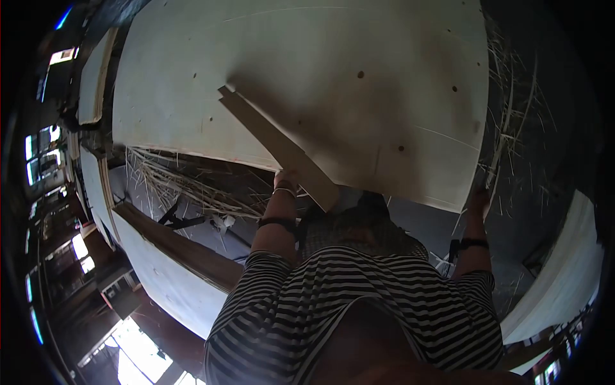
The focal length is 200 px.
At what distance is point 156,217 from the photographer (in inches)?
78.57

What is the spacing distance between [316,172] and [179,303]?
1.500 meters

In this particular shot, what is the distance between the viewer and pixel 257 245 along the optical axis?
415mm

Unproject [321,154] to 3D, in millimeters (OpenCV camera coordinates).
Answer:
(37, -138, 610)

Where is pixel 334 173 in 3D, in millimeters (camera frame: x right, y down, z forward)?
(78, -79, 613)

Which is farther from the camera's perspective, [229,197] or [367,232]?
[229,197]

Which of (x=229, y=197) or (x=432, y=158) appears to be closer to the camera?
(x=432, y=158)

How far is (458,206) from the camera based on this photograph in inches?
21.74

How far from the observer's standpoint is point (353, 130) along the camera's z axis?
57.0 cm

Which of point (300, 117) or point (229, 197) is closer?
point (300, 117)

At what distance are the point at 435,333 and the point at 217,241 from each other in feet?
6.321

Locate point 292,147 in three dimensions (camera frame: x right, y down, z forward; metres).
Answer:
(-0.054, -0.162, 0.618)

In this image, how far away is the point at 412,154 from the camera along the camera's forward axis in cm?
55.0

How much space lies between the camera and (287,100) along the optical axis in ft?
1.930

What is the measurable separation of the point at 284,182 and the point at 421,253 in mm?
551

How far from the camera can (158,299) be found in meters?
1.431

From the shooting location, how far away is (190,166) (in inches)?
57.74

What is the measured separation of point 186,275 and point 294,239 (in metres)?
0.917

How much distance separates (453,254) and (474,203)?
0.168 m

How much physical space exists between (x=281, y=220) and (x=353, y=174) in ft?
0.912

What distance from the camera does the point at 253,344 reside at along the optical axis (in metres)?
0.148
